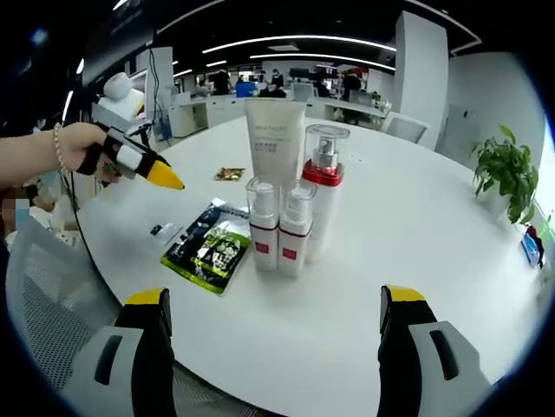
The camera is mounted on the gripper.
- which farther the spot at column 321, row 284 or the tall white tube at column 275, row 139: The spot at column 321, row 284.
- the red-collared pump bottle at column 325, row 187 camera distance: 6.4 inches.
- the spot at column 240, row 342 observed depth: 6.0 inches.
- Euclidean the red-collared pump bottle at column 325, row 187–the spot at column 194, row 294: 7.7 inches.
